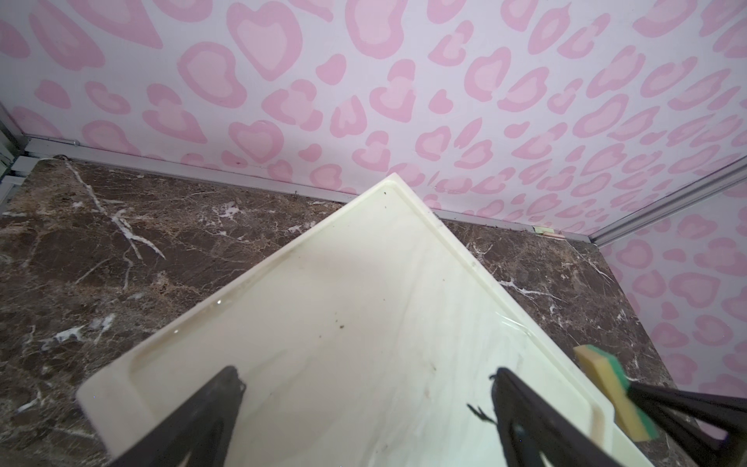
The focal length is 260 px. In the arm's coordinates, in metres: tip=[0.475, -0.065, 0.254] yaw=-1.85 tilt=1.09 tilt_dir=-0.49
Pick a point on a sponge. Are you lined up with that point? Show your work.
Sponge: at (600, 365)
Where the gripper would land, going straight down: (348, 385)
Gap right in the picture ≈ 0.303 m
Gap up in the picture ≈ 0.030 m
Picture right, in the arm's axes = (cos(yaw), sin(yaw)) = (cos(-1.85), sin(-1.85)) = (-0.276, -0.961)
Picture up, in the arm's axes = (-sin(yaw), cos(yaw)) = (0.961, -0.276)
Move = gap right × picture right + gap up × picture up = 0.303 × (-0.276, -0.961) + 0.030 × (0.961, -0.276) = (-0.055, -0.299) m
Goal = tip + move = (0.475, -0.065) + (-0.055, -0.299) = (0.420, -0.364) m
Distance to move = √((-0.055)² + (-0.299)²) = 0.304 m
Lined up (within 0.02 m)? 0.304 ≥ 0.02, so no
